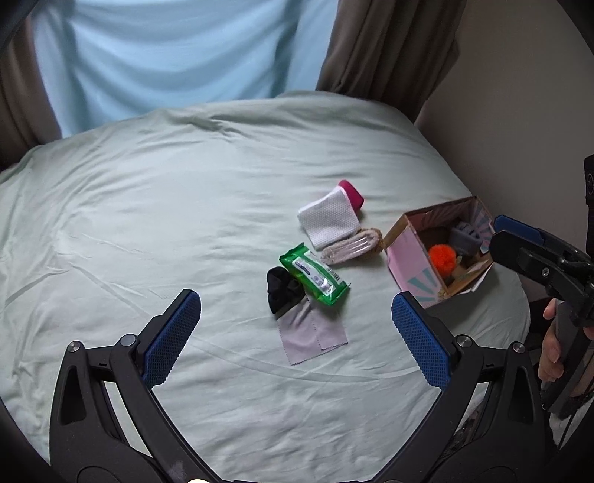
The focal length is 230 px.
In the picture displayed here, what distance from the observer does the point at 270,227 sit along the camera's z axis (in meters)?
0.41

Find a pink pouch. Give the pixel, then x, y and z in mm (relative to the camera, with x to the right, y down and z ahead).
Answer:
(353, 194), at (110, -73, 441)

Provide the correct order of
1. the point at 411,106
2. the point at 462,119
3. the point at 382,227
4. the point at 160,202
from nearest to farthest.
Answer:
1. the point at 160,202
2. the point at 382,227
3. the point at 462,119
4. the point at 411,106

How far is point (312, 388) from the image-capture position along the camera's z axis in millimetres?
272

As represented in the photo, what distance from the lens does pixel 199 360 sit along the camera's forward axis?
0.850 feet

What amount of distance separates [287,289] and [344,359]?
0.463 ft

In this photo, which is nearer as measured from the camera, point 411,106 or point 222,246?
point 222,246

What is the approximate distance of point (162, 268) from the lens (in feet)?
1.05

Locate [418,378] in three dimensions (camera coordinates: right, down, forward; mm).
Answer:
(208, 255, 294)

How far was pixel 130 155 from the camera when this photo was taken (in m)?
0.43

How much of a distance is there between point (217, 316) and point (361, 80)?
0.88 metres

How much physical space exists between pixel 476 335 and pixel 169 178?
74.4 cm

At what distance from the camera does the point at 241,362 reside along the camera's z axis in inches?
10.76

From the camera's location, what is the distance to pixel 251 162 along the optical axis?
1.604ft

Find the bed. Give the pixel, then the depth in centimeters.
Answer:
(156, 208), 37.3 centimeters

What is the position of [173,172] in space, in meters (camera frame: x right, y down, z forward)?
(-0.265, -0.126, 0.428)

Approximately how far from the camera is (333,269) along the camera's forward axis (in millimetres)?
389

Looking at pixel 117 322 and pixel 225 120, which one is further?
pixel 225 120

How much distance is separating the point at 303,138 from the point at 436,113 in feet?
2.28
